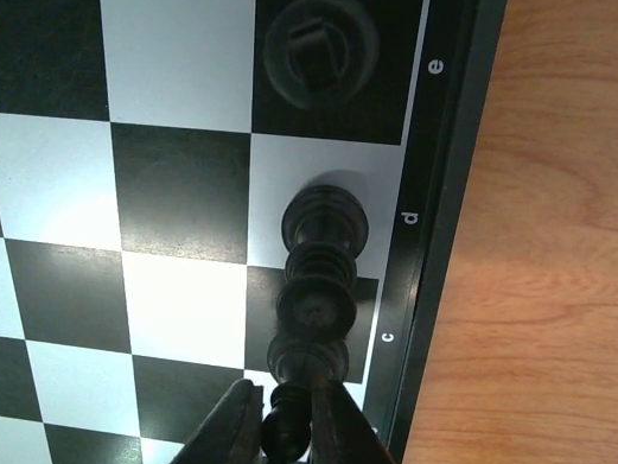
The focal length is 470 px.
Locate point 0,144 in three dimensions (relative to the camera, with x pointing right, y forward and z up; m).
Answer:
(-0.072, 0.104, 0.020)

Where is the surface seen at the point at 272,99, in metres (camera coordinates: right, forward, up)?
(-0.008, 0.096, 0.027)

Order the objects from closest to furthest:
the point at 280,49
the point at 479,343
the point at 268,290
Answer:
1. the point at 280,49
2. the point at 268,290
3. the point at 479,343

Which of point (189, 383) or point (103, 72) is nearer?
point (103, 72)

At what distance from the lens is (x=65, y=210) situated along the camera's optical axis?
10.9cm

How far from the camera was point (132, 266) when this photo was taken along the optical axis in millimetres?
114

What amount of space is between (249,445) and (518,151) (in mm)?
90

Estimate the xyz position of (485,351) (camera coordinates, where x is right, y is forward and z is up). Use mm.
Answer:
(51, 136, -35)

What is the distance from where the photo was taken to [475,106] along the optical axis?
0.311ft

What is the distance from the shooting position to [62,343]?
0.125 m

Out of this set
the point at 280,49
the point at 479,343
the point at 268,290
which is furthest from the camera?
the point at 479,343

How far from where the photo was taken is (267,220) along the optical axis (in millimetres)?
106

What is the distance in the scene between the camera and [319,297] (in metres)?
0.071

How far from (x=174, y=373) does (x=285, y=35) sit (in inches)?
3.58

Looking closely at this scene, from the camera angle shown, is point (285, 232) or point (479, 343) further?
point (479, 343)

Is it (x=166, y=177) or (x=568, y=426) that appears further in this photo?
(x=568, y=426)

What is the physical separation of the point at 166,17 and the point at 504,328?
0.116m

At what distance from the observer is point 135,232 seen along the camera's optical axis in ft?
0.361

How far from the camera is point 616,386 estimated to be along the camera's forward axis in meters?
0.137

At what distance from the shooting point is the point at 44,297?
0.392 ft

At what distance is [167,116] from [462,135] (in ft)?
0.203

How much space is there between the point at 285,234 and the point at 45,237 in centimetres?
6.2

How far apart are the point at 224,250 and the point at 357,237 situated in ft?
0.106
